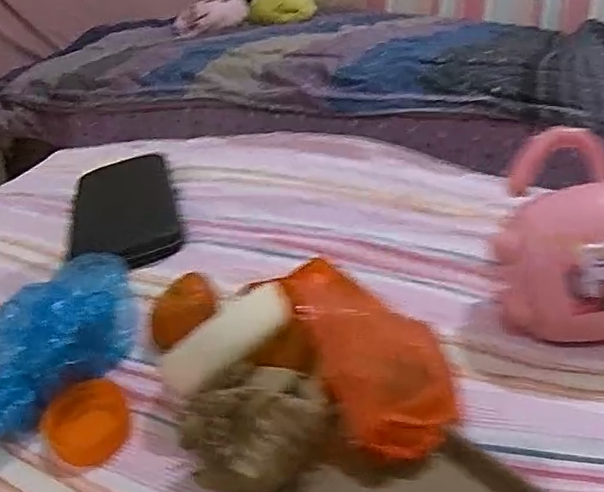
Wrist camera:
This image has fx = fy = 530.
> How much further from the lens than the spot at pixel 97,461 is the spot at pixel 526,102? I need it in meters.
0.558
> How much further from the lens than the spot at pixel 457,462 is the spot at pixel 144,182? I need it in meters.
0.228
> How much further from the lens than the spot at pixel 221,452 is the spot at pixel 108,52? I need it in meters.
1.264
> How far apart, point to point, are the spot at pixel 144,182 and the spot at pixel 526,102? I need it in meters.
0.601
